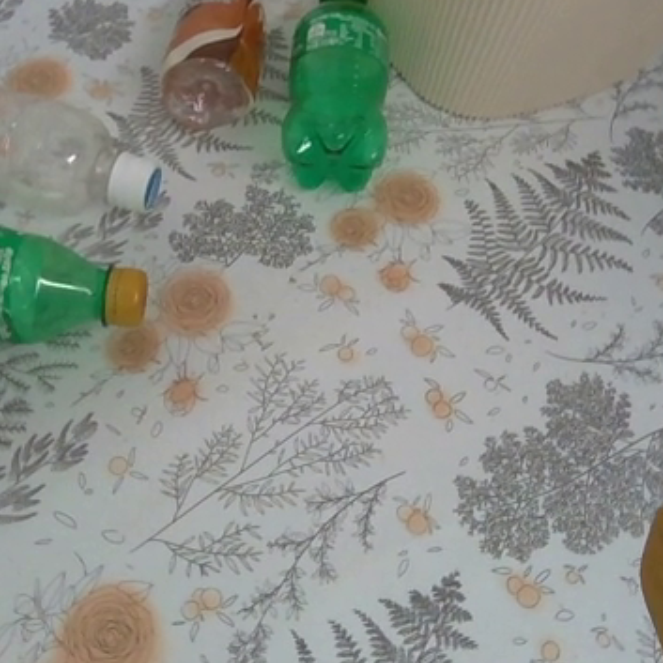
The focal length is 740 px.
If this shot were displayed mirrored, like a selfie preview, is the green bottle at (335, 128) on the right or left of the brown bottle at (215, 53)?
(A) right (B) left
B
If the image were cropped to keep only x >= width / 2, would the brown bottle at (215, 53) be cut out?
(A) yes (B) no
A
